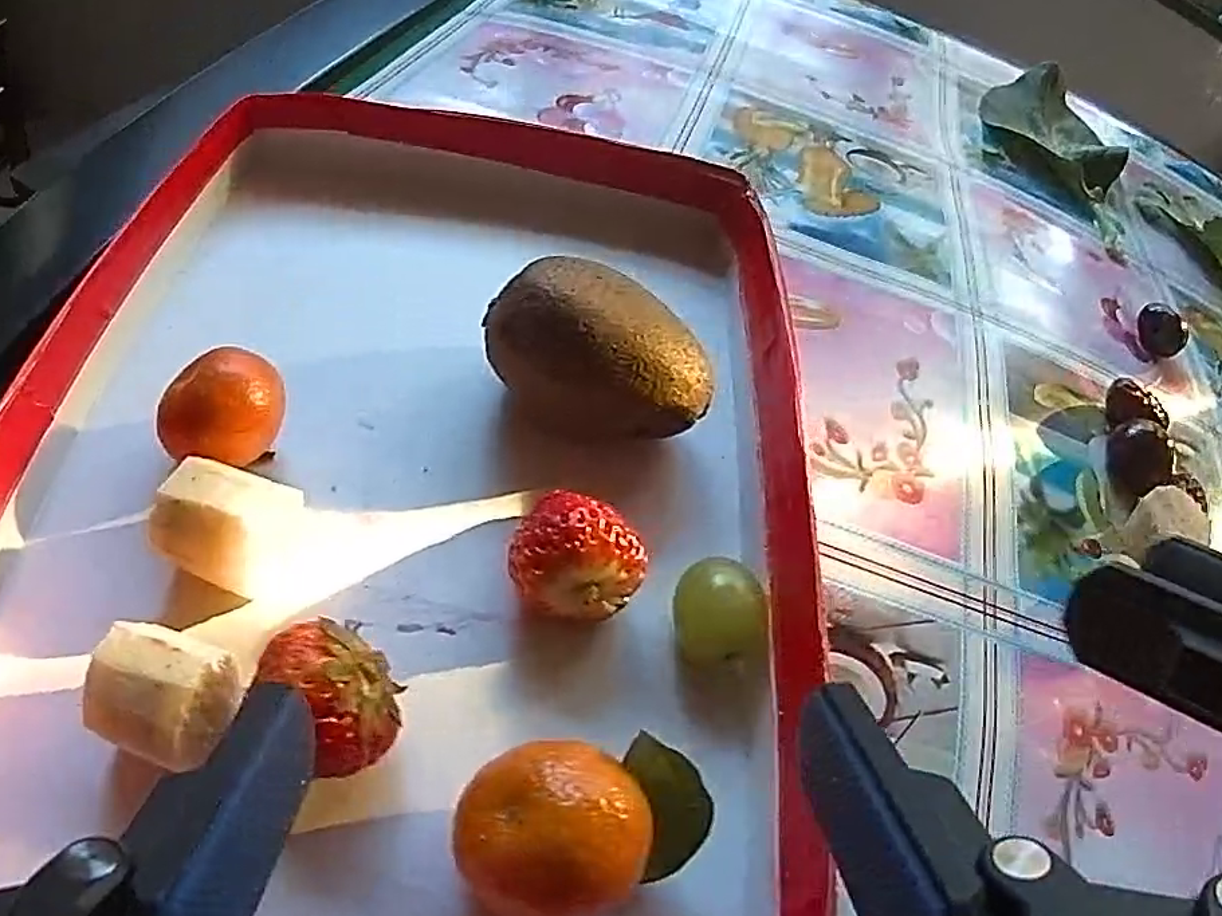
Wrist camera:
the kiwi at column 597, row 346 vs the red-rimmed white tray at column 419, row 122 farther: red-rimmed white tray
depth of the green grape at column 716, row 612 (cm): 18.0
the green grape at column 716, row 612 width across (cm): 2.2
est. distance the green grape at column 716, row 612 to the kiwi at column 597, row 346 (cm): 7.0
